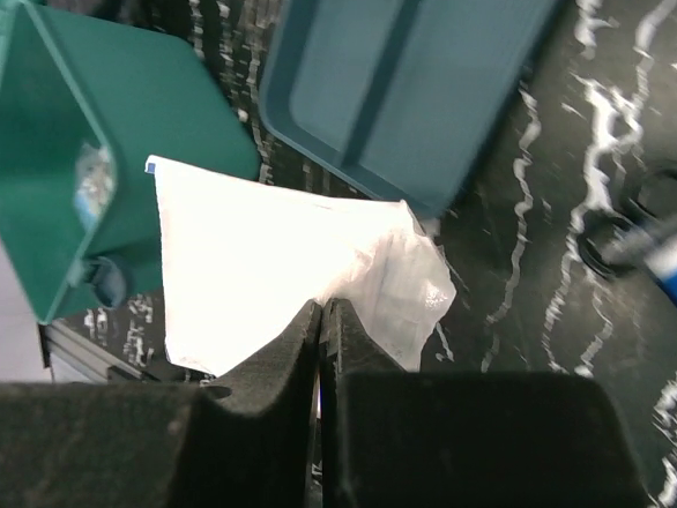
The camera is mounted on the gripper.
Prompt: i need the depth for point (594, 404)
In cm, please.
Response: 3.3 cm, roughly.

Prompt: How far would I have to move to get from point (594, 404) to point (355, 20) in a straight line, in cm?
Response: Just about 30.0 cm.

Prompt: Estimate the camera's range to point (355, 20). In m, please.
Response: Looks like 0.287 m.

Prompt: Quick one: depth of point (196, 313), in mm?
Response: 177 mm, roughly.

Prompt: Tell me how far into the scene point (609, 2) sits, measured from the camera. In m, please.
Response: 0.207 m, roughly.

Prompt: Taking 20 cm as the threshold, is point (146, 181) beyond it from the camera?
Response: Yep.

